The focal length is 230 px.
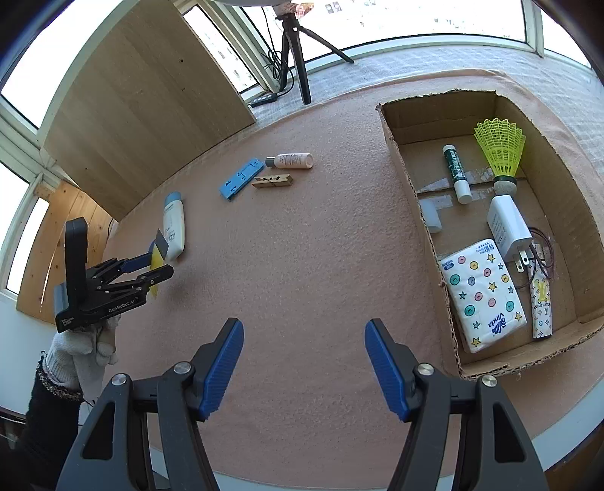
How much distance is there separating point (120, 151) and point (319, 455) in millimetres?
690

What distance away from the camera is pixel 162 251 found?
272 millimetres

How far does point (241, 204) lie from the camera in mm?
319

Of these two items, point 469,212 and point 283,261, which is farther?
point 283,261

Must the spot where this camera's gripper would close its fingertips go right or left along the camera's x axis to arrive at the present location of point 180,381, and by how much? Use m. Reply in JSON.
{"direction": "left", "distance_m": 0.043}

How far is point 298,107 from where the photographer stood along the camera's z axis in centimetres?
37.0

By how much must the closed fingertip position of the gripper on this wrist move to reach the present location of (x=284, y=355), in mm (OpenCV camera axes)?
(-19, 54, 84)

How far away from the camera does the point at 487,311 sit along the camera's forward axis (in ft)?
0.407

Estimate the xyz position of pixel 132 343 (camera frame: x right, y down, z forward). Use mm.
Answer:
(-318, 152, 329)

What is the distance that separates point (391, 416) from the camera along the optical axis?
0.153 m

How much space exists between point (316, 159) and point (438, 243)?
19.2 cm

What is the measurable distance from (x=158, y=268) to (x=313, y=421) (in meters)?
0.256

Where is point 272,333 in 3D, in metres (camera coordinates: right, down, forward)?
(-0.031, 0.073, 0.228)

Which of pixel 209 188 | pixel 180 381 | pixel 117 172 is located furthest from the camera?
pixel 117 172

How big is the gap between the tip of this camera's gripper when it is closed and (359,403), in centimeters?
10.5

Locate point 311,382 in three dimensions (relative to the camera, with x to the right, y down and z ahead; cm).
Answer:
(0.8, 11.0, 19.3)

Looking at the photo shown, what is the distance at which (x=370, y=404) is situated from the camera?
0.542 feet

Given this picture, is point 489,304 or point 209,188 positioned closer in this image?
point 489,304

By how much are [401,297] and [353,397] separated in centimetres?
9.7

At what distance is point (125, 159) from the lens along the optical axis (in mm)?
415

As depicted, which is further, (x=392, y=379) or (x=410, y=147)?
(x=410, y=147)

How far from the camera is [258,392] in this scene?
20.9 centimetres

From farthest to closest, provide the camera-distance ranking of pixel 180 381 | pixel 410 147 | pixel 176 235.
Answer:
pixel 176 235, pixel 410 147, pixel 180 381

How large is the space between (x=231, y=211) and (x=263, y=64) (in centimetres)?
35.6

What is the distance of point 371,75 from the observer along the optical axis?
335 mm

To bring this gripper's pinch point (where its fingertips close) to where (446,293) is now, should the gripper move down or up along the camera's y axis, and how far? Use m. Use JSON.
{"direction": "up", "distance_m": 0.018}

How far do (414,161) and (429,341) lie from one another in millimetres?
190
